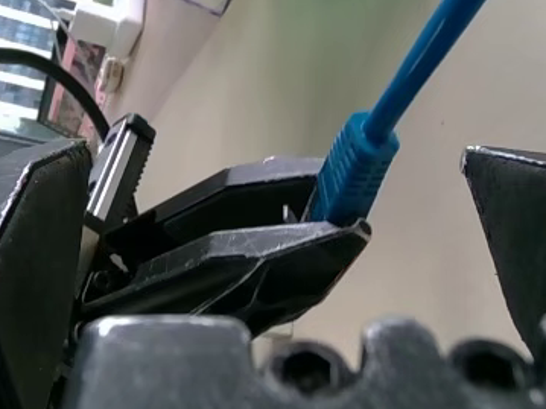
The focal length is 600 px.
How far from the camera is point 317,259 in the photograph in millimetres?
114

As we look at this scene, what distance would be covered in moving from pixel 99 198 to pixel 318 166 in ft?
0.19

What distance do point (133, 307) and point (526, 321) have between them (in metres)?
0.08

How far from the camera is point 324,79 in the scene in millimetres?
281

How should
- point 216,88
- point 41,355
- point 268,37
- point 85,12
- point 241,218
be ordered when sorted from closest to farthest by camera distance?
point 41,355 < point 241,218 < point 268,37 < point 216,88 < point 85,12

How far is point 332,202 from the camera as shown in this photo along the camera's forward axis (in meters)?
0.11

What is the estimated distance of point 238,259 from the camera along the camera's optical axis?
113mm

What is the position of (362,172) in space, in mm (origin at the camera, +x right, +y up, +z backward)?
(16, 6, -110)

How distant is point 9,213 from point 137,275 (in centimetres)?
7.1

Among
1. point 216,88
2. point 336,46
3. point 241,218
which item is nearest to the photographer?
point 241,218

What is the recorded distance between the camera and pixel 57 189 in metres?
0.09

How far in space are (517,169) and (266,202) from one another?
0.07m

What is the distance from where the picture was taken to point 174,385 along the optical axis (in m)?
0.05

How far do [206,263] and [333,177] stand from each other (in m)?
0.03

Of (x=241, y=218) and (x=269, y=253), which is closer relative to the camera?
(x=269, y=253)

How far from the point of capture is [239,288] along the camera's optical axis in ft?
0.38

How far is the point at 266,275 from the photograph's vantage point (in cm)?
11.5

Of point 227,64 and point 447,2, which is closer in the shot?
point 447,2

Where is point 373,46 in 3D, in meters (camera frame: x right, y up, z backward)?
(0.042, 0.066, -0.249)

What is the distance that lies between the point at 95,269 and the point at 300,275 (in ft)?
0.18

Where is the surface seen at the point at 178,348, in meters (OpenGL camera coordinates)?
(-0.008, -0.012, -0.050)

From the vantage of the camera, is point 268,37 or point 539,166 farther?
point 268,37

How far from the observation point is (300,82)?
30.3 centimetres
